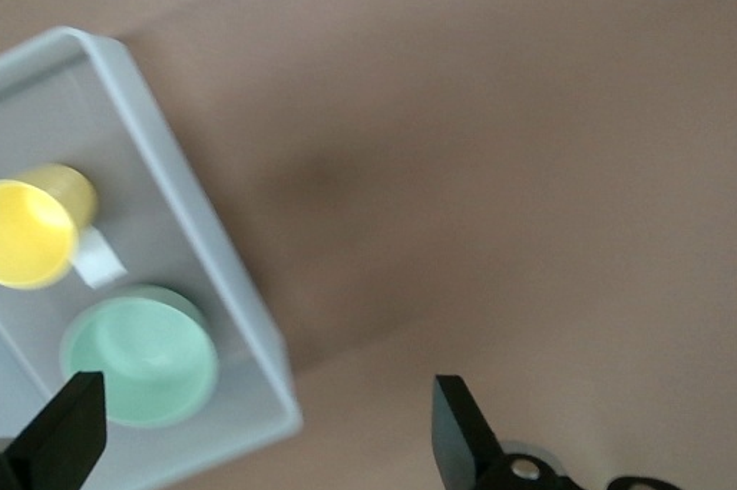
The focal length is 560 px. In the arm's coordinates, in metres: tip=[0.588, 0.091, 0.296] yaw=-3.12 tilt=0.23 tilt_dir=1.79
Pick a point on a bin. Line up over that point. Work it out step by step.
Bin: pixel (202, 238)
Where the gripper would land: (276, 136)
Error right in the image ≈ -0.052 m
Error up in the image ≈ -0.050 m
Image right, in the arm's axes = (cos(yaw), sin(yaw)) = (cos(-3.12), sin(-3.12)) = (-1.000, -0.022)
Image up, in the arm's axes = (-sin(yaw), cos(yaw)) = (0.022, -1.000)
Move = error right × image right + error up × image up = -0.052 × (-1.000, -0.022) + (-0.050) × (0.022, -1.000) = (0.051, 0.051) m
New position = tip + move = (0.588, 0.091) + (0.051, 0.051) = (0.639, 0.142) m
Length of the move = √(0.051² + 0.051²) = 0.072 m
Already lined up (within 0.02 m)? 0.072 ≥ 0.02, so no
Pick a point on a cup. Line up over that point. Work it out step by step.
Cup: pixel (15, 232)
Where the gripper would land: (276, 136)
Error right in the image ≈ -0.197 m
Error up in the image ≈ -0.056 m
Image right, in the arm's axes = (cos(yaw), sin(yaw)) = (cos(-3.12), sin(-3.12)) = (-1.000, -0.022)
Image up, in the arm's axes = (-sin(yaw), cos(yaw)) = (0.022, -1.000)
Move = error right × image right + error up × image up = -0.197 × (-1.000, -0.022) + (-0.056) × (0.022, -1.000) = (0.196, 0.060) m
New position = tip + move = (0.588, 0.091) + (0.196, 0.060) = (0.784, 0.151) m
Length of the move = √(0.196² + 0.060²) = 0.205 m
Already lined up (within 0.02 m)? 0.205 ≥ 0.02, so no
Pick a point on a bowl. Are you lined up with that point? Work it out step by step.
Bowl: pixel (136, 357)
Where the gripper would land: (276, 136)
Error right in the image ≈ -0.133 m
Error up in the image ≈ -0.200 m
Image right, in the arm's axes = (cos(yaw), sin(yaw)) = (cos(-3.12), sin(-3.12)) = (-1.000, -0.022)
Image up, in the arm's axes = (-sin(yaw), cos(yaw)) = (0.022, -1.000)
Move = error right × image right + error up × image up = -0.133 × (-1.000, -0.022) + (-0.200) × (0.022, -1.000) = (0.129, 0.203) m
New position = tip + move = (0.588, 0.091) + (0.129, 0.203) = (0.717, 0.294) m
Length of the move = √(0.129² + 0.203²) = 0.241 m
Lined up (within 0.02 m)? 0.241 ≥ 0.02, so no
